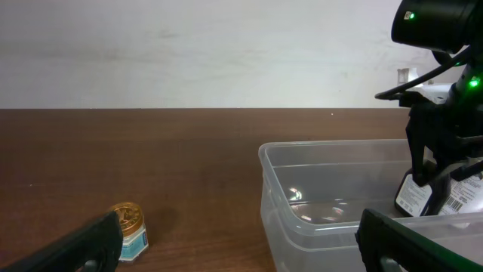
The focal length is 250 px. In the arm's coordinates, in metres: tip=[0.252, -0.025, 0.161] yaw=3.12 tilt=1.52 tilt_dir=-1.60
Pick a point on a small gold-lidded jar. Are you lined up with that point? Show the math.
Small gold-lidded jar: at (128, 211)
Spot straight below the gripper: below the picture
Error right in the picture ≈ -0.105 m
Error up in the picture ≈ 0.114 m
Picture right, in the arm's axes = (cos(yaw), sin(yaw)) = (cos(3.12), sin(3.12)) = (-1.000, 0.022)
Picture up, in the arm's axes = (-sin(yaw), cos(yaw)) = (-0.022, -1.000)
Move = error right · picture right + error up · picture up = -0.105 · (-1.000, 0.022) + 0.114 · (-0.022, -1.000) = (0.102, -0.116) m
New position = tip + move = (0.252, -0.025) + (0.102, -0.116) = (0.354, -0.141) m
Distance to move = √(0.102² + (-0.116)²) = 0.154 m
Lined up (within 0.02 m)? 0.154 ≥ 0.02, so no
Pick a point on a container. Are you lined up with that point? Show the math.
Container: at (330, 178)
Spot straight below the gripper: below the picture
Error right in the picture ≈ 0.132 m
Error up in the picture ≈ 0.196 m
Picture right, in the arm's axes = (cos(yaw), sin(yaw)) = (cos(3.12), sin(3.12)) = (-1.000, 0.022)
Picture up, in the arm's axes = (-sin(yaw), cos(yaw)) = (-0.022, -1.000)
Move = error right · picture right + error up · picture up = 0.132 · (-1.000, 0.022) + 0.196 · (-0.022, -1.000) = (-0.136, -0.193) m
New position = tip + move = (0.252, -0.025) + (-0.136, -0.193) = (0.116, -0.218) m
Distance to move = √((-0.136)² + (-0.193)²) = 0.236 m
Lined up (within 0.02 m)? 0.236 ≥ 0.02, so no
